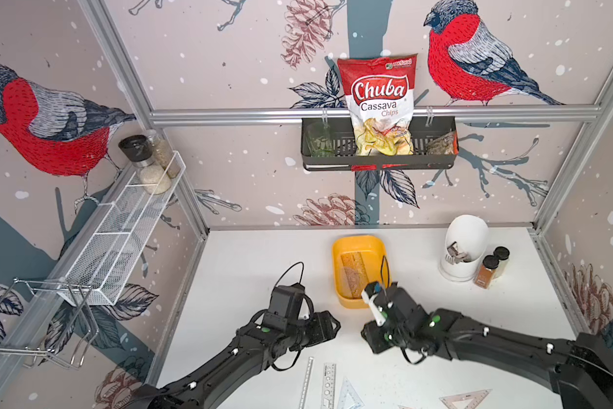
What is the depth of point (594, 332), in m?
1.006
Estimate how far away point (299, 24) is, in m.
0.814
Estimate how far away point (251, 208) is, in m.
1.226
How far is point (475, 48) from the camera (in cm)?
85.7
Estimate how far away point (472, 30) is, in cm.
82.8
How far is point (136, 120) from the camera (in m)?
0.921
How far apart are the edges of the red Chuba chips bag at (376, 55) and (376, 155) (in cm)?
22.1
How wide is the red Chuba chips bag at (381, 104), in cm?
16.0
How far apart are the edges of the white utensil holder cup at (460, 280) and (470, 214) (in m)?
0.199
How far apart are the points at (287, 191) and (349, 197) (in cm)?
20.6
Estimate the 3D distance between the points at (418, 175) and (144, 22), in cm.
80.7
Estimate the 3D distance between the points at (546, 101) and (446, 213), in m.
0.428
